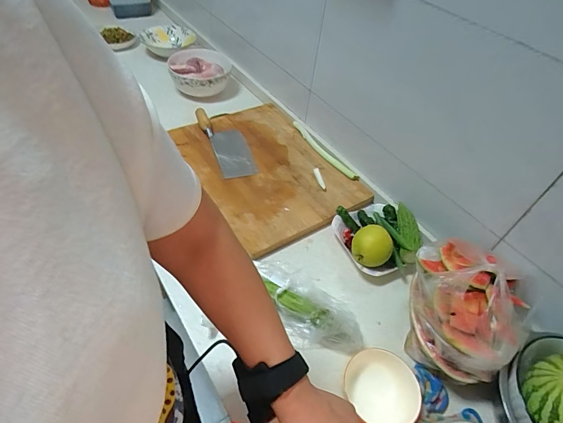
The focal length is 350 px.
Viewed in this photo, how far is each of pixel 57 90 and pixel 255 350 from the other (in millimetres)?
279

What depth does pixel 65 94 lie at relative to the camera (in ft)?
0.59

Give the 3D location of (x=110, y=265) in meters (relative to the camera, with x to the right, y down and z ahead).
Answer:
(-0.096, 0.030, 0.195)

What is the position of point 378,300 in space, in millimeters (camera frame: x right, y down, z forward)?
(195, 179, 705)

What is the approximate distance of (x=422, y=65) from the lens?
3.082ft

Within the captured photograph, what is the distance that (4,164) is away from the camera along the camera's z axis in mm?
159

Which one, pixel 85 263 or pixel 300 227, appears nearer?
pixel 85 263

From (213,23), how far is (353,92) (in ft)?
1.85

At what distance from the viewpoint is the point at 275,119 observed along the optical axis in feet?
3.47

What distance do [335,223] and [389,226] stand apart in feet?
0.39

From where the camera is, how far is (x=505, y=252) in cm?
64.4

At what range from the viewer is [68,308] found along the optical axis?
17.8 cm

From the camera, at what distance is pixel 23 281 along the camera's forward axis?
16.6 centimetres

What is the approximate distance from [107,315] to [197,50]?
114.6 cm

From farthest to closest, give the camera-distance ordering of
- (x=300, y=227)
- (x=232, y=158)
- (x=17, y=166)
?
(x=232, y=158) → (x=300, y=227) → (x=17, y=166)

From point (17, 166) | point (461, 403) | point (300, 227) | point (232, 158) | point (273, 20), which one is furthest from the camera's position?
point (273, 20)

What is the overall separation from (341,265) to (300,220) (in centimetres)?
13.8

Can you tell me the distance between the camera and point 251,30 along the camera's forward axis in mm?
1104

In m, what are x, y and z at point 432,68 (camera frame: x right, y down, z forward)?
(0.394, -0.371, 0.909)

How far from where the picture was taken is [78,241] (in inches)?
7.29

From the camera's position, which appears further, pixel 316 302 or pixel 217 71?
pixel 217 71

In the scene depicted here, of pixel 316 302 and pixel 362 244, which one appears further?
pixel 362 244

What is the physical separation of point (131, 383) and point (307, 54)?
912mm
